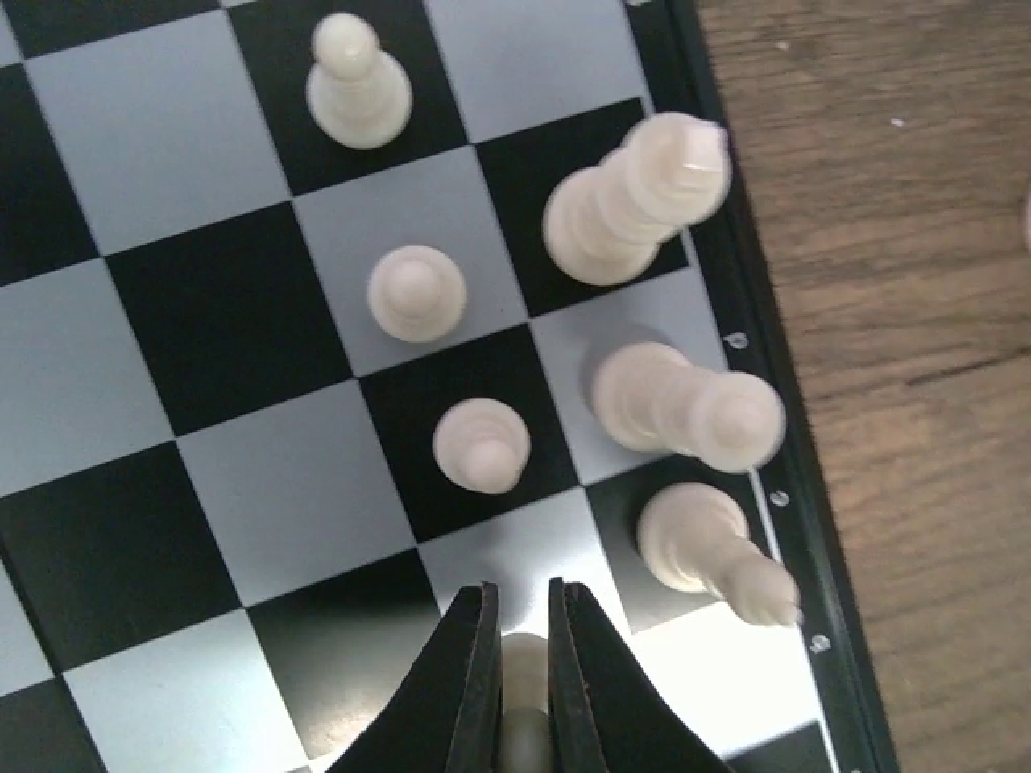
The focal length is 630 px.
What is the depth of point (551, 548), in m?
0.12
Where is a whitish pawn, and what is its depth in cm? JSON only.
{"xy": [360, 89], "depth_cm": 9.4}
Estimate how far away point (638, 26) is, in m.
0.11
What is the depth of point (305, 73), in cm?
10.3
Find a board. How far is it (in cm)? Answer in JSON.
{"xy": [237, 540], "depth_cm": 10.9}
